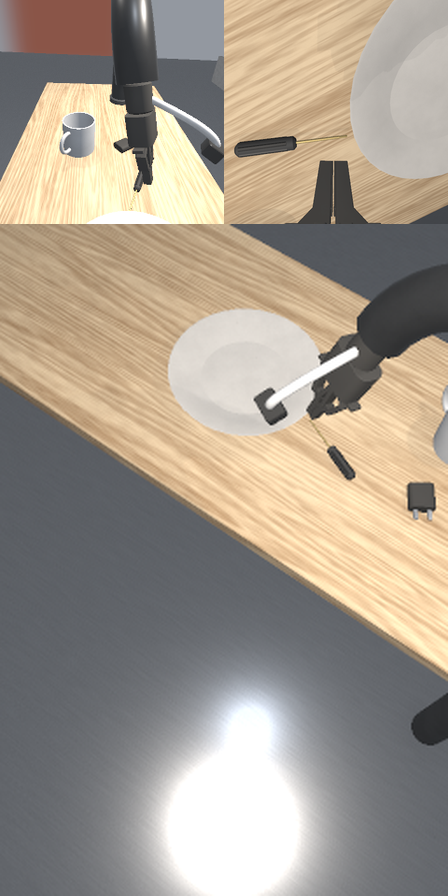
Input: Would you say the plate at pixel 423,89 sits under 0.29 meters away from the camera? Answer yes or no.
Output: yes
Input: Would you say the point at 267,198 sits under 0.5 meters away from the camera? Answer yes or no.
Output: yes
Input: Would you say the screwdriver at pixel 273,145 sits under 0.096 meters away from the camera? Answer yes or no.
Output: no
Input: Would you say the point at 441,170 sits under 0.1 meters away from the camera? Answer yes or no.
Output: no
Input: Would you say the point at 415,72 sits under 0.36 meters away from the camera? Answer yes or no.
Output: yes
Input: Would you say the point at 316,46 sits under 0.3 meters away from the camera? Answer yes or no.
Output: yes
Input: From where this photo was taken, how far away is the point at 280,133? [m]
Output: 0.184
